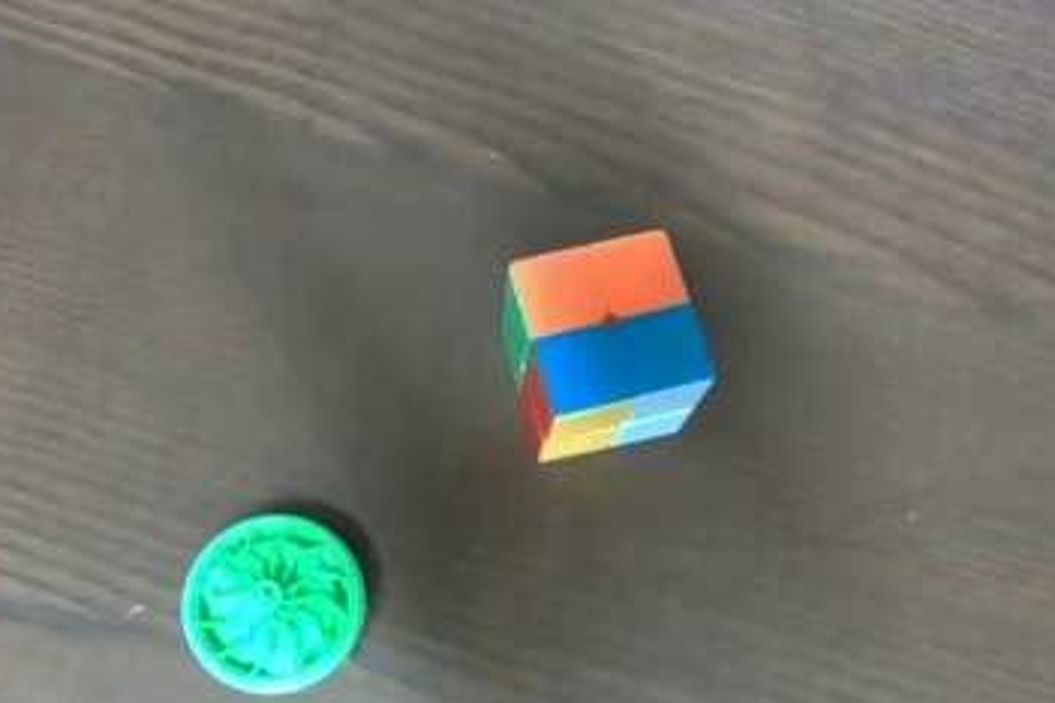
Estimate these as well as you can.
In camera coordinates, the green round toy has a depth of 278 millimeters.
Measured in 3D, the distance from the green round toy located at (275, 596) to the multicoloured cube located at (605, 346) is 118 millimeters.
Width-wise, the green round toy comes in at 52 millimeters.
